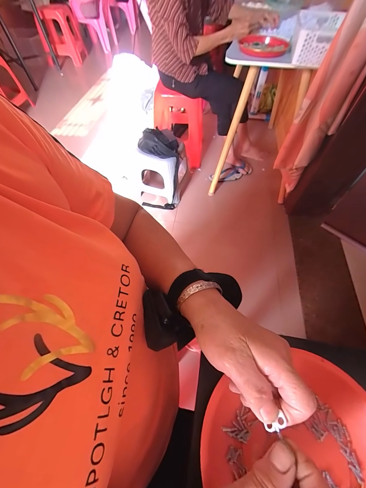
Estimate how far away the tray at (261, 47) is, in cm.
97.0
